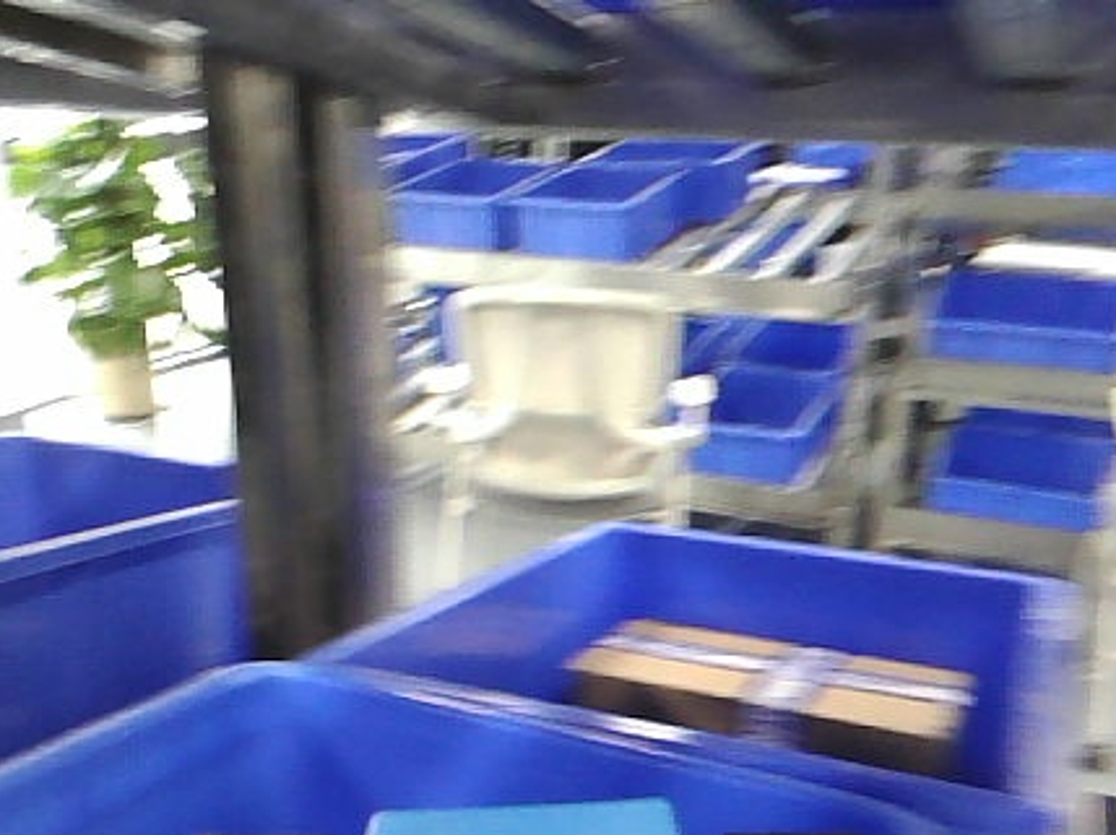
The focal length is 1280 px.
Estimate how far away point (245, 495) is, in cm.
79.8
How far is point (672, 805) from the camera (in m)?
0.537
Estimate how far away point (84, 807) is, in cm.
50.4
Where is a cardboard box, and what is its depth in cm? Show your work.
Location: (888, 714)
Opposite edges: (581, 651), (961, 727)
Apparent size = √((961 − 581)² + (727 − 651)²) = 388 px
Actual size ≈ 26.2 cm
Depth = focal length × actual size ÷ apparent size = 1280 × 26.2 ÷ 388 = 86.4 cm
